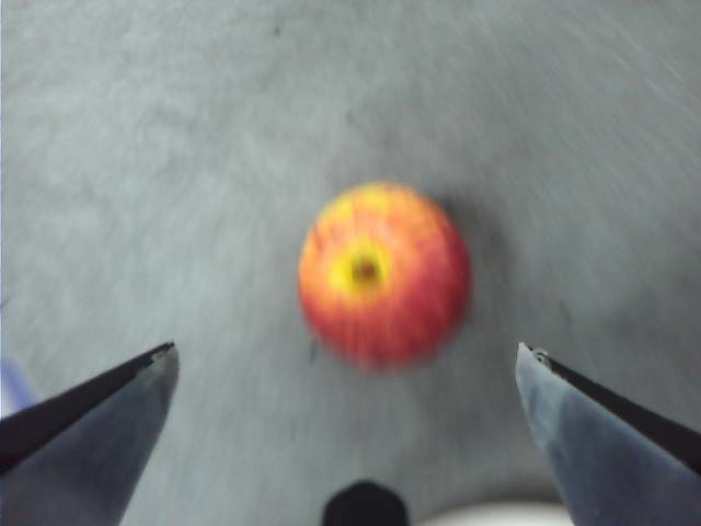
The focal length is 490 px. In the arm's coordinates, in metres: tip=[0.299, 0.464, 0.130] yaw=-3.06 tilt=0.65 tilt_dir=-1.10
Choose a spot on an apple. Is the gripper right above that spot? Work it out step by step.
Apple: at (386, 284)
Spot straight below the gripper: (398, 362)
Error right in the picture ≈ -0.001 m
Error up in the picture ≈ 0.027 m
Picture right, in the arm's axes = (cos(yaw), sin(yaw)) = (cos(-3.06), sin(-3.06)) = (-0.997, -0.082)
Picture up, in the arm's axes = (-sin(yaw), cos(yaw)) = (0.082, -0.997)
Move = error right × picture right + error up × picture up = -0.001 × (-0.997, -0.082) + 0.027 × (0.082, -0.997) = (0.003, -0.027) m
New position = tip + move = (0.299, 0.464) + (0.003, -0.027) = (0.302, 0.437) m
Length of the move = √(0.003² + (-0.027)²) = 0.027 m
Lined up (within 0.02 m)? 0.027 ≥ 0.02, so no
